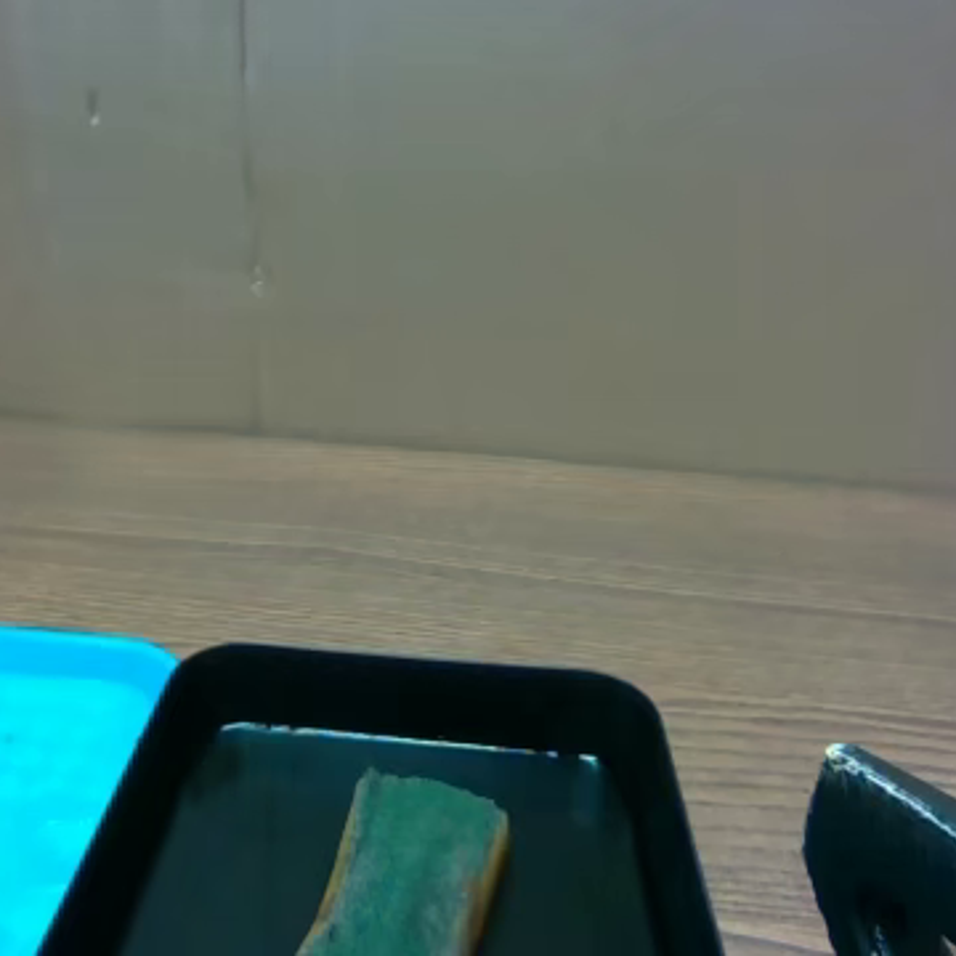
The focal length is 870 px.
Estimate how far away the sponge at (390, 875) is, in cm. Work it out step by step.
Physical size: about 4.9 cm
Edge pixels: (338, 858), (486, 908)
Size in pixels = sqrt((486 - 338)^2 + (908 - 858)^2) = 156 px
Distance = focal length * physical size / size in pixels = 870 * 4.9 / 156 = 27.3 cm
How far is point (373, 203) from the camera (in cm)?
57.6
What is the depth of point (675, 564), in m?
0.505
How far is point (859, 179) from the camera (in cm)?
53.3
